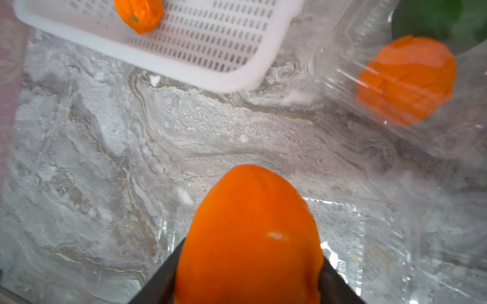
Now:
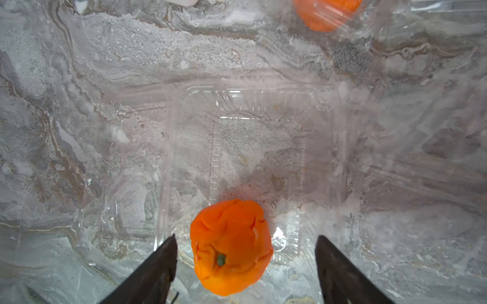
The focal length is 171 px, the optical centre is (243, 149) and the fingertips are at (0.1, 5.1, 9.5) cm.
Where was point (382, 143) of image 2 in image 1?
[454, 241]
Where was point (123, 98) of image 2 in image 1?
[189, 164]
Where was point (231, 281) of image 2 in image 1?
out of view
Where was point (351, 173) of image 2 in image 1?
[418, 267]
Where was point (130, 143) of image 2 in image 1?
[194, 205]
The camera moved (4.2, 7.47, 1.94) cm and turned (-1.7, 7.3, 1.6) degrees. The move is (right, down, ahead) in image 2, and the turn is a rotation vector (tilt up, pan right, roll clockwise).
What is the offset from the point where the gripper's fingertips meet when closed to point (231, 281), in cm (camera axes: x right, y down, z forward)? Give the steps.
Same point in image 1: out of view, so can't triangulate
Estimated depth ≈ 11.8 cm
Right of the camera ≈ -0.8 cm
Down from the camera ≈ 8.5 cm
From the fingertips = (right, down, depth) − fingertips = (-0.8, 8.5, 11.8) − (0.1, 5.1, 9.5) = (-0.9, 3.4, 2.3) cm
Between the fingers? no
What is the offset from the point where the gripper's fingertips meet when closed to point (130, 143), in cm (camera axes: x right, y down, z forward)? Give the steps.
Same point in image 1: (194, 205)
Lens distortion: small, but non-square pixels can throw off triangulation
Estimated depth ≈ 21.0 cm
Right of the camera = (x − centre x) × depth ÷ focal length = (130 − 243) × 21.0 ÷ 171 = -13.9 cm
Down from the camera = (y − centre y) × depth ÷ focal length = (143 − 149) × 21.0 ÷ 171 = -0.7 cm
From the fingertips = (right, down, depth) − fingertips = (-13.9, -0.7, 21.0) − (0.1, 5.1, 9.5) = (-14.0, -5.8, 11.5) cm
Between the fingers? no
